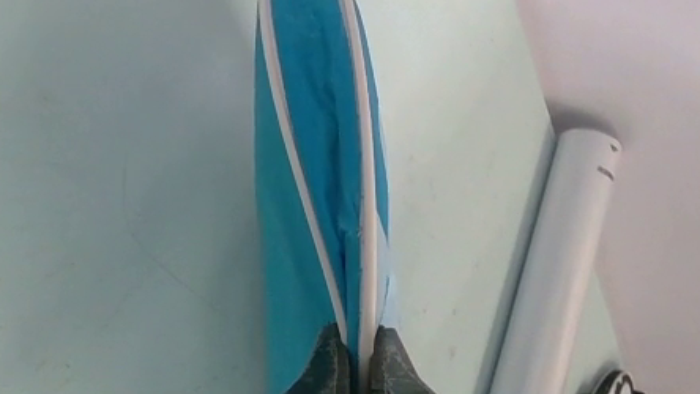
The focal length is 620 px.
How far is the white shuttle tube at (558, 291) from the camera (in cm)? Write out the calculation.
Real span ~ 6.1 cm
Edge pixels: (520, 282), (583, 298)
Apparent span = sqrt((583 - 520)**2 + (298 - 282)**2) = 65 px
Depth = focal length * real span / apparent span = 620 * 6.1 / 65 = 58.2 cm
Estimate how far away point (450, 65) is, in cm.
48.5
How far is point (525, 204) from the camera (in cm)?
61.5
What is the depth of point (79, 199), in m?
0.268
